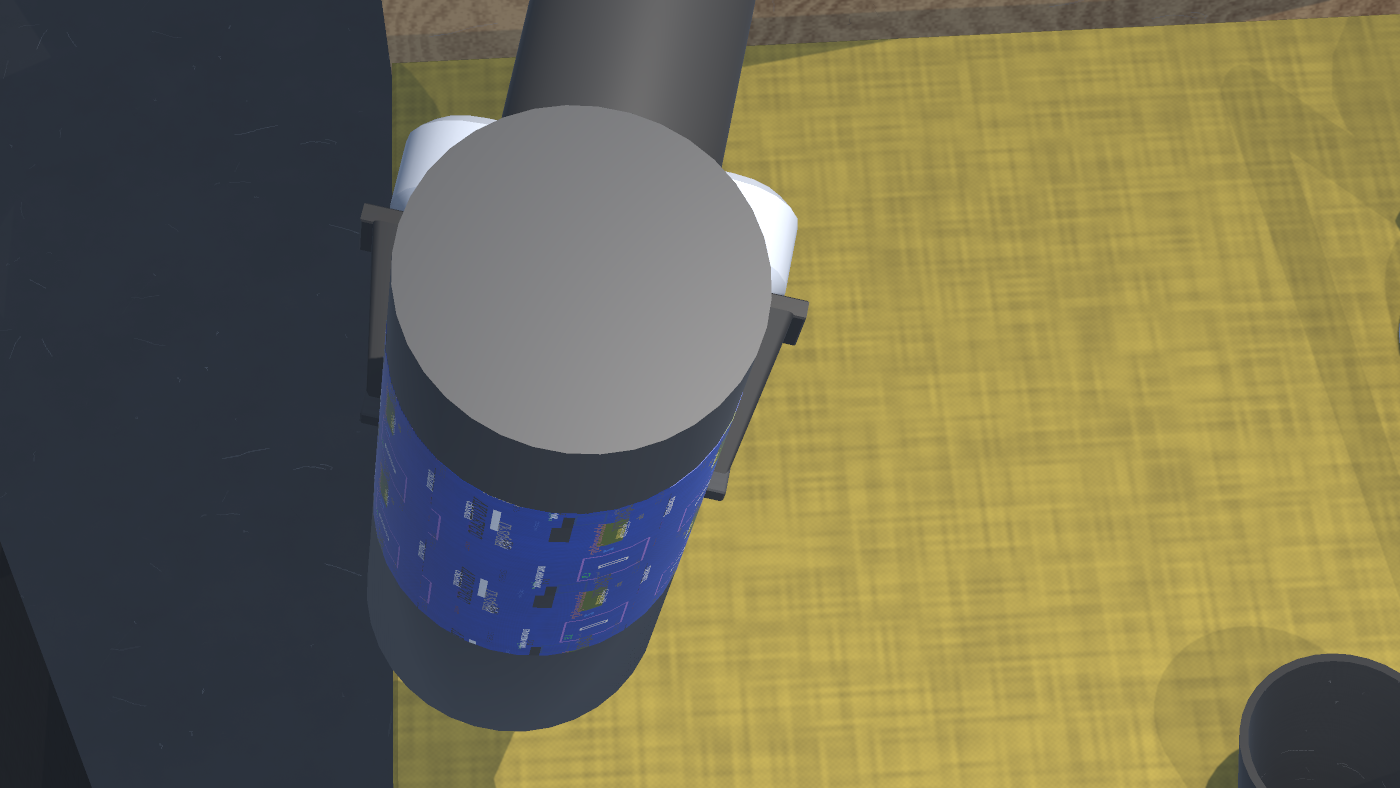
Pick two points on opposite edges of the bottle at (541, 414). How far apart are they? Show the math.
True size ≈ 8.7 cm
Opposite edges: (384, 357), (710, 477)
Apparent size = sqrt((710 - 384)^2 + (477 - 357)^2) = 347 px
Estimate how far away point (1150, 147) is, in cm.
124.8
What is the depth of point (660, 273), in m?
0.688
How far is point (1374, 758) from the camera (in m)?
1.040
